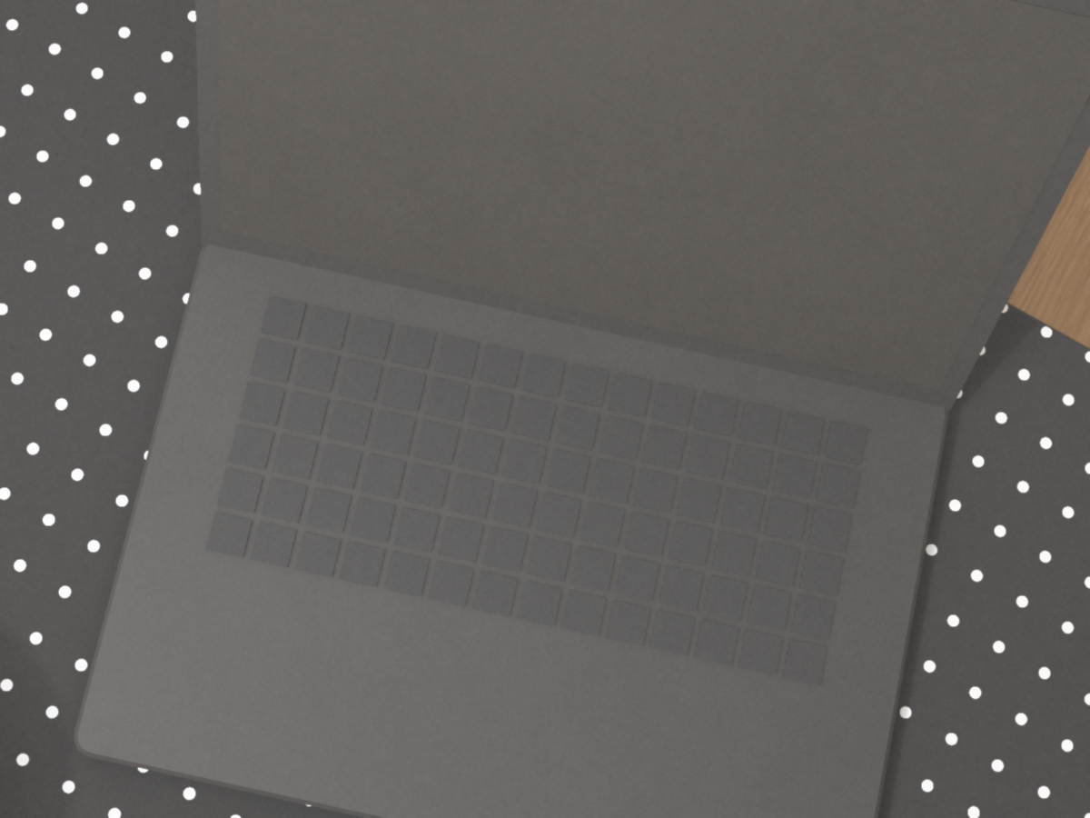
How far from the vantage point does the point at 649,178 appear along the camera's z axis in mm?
591

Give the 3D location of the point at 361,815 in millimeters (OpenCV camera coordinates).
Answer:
(-75, 167, 622)

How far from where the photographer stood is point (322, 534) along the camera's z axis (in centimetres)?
63.8

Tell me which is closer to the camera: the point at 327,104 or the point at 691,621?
the point at 327,104

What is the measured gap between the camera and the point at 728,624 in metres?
0.639

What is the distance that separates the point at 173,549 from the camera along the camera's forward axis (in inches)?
24.98

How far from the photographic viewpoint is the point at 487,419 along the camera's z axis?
64.7cm

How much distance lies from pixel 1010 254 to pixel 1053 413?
4.33 inches

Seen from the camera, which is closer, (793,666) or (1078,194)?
(793,666)

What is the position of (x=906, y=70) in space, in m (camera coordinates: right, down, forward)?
(0.128, -0.120, 0.538)

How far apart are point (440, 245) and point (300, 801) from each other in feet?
0.773

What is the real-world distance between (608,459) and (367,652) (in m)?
0.129

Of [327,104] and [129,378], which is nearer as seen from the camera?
[327,104]

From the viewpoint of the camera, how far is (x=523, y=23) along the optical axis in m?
0.549

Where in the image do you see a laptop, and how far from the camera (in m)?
(571,395), 0.650 m

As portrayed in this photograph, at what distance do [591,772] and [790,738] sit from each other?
84 mm

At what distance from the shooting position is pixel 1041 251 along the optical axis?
1.494 meters

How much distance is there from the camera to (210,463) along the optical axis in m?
0.641
